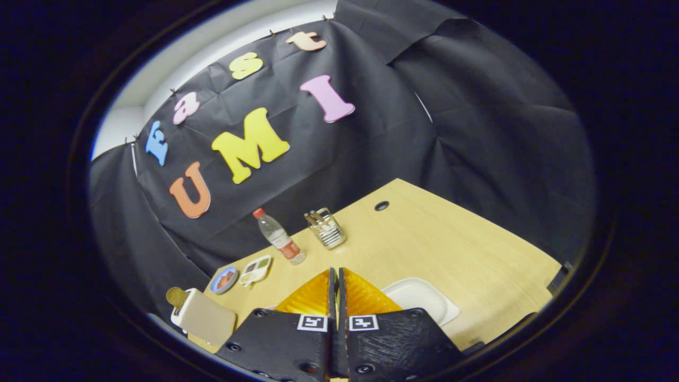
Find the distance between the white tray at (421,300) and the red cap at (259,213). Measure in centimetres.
46.8 cm.
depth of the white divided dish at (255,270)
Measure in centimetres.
53.4 cm.
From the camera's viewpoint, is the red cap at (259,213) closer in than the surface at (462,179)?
Yes.
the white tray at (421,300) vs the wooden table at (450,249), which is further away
The wooden table.
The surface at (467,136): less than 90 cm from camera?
Yes.
